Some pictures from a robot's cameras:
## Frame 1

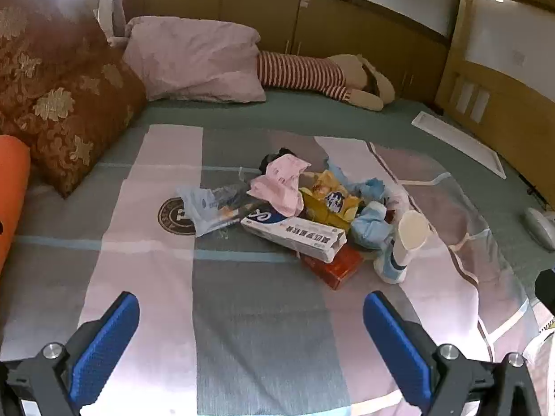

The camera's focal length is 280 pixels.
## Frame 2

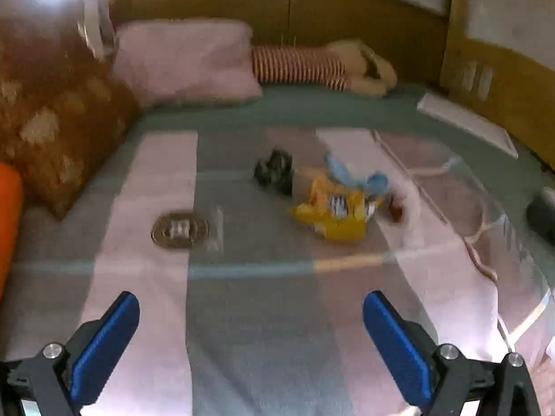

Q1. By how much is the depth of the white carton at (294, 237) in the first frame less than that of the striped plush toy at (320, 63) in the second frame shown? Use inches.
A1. 24.2 in

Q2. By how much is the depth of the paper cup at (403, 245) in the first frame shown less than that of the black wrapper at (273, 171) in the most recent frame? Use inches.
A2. 5.4 in

